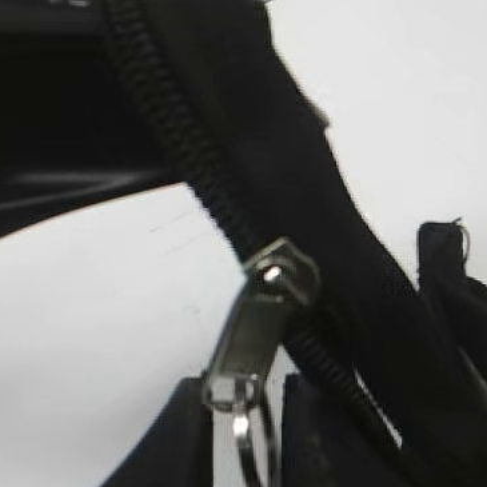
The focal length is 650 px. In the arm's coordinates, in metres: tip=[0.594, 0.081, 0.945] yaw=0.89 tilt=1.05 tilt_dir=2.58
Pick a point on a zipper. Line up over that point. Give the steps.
Zipper: pixel (260, 326)
Spot straight below the gripper: (250, 432)
Error right in the picture ≈ 0.007 m
Error up in the picture ≈ 0.007 m
Picture right, in the arm's axes = (cos(yaw), sin(yaw)) = (cos(0.89), sin(0.89)) = (0.629, 0.777)
Picture up, in the arm's axes = (-sin(yaw), cos(yaw)) = (-0.777, 0.629)
Move = error right × picture right + error up × picture up = 0.007 × (0.629, 0.777) + 0.007 × (-0.777, 0.629) = (-0.001, 0.010) m
New position = tip + move = (0.594, 0.081) + (-0.001, 0.010) = (0.593, 0.091) m
Distance to move = √((-0.001)² + 0.010²) = 0.010 m
Lined up before the move (within 0.02 m)? 0.010 < 0.02, so yes
